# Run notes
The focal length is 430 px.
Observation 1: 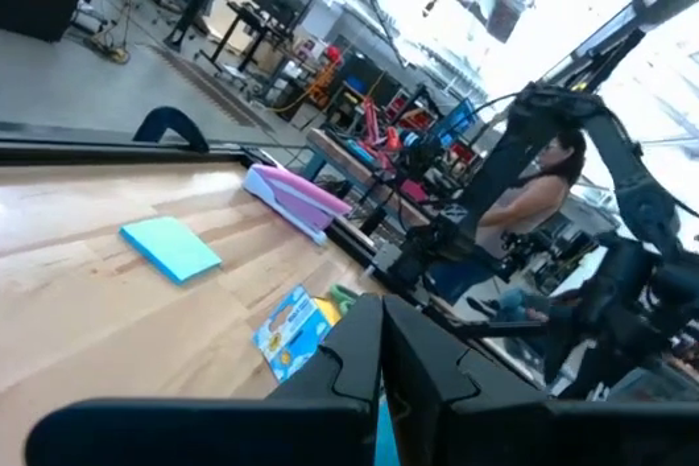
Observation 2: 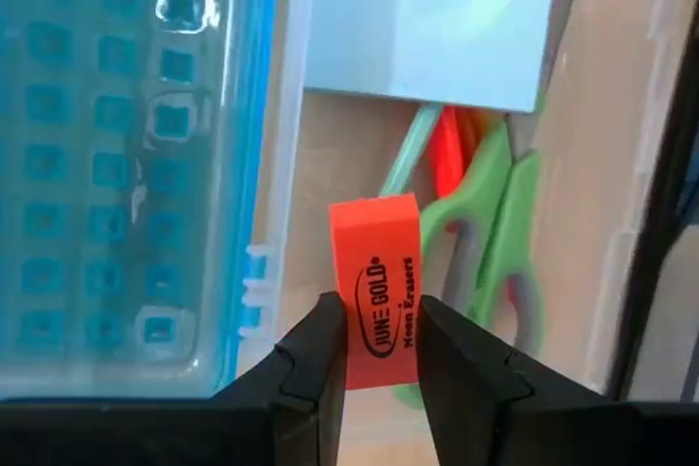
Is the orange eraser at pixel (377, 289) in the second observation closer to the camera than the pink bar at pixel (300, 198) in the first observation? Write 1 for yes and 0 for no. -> 1
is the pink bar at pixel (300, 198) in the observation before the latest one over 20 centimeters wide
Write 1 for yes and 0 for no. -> 0
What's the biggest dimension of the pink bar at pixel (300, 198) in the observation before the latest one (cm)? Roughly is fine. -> 16 centimeters
